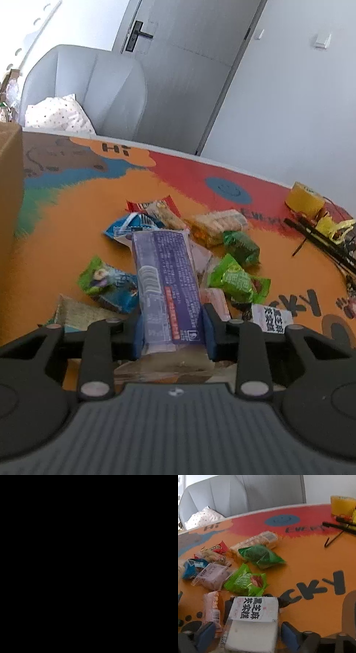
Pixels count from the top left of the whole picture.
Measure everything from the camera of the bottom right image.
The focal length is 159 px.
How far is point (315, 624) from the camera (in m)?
0.162
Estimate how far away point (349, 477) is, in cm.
67.8
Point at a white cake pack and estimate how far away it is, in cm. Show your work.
Position in the image: (253, 625)
Opposite edges: (226, 622), (278, 626)
Apparent size = √((278 - 226)² + (626 - 622)²) = 52 px
Physical size ≈ 5.3 cm
Distance from the camera = focal length · physical size / apparent size = 159 · 5.3 / 52 = 16.2 cm
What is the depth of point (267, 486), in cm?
162.6
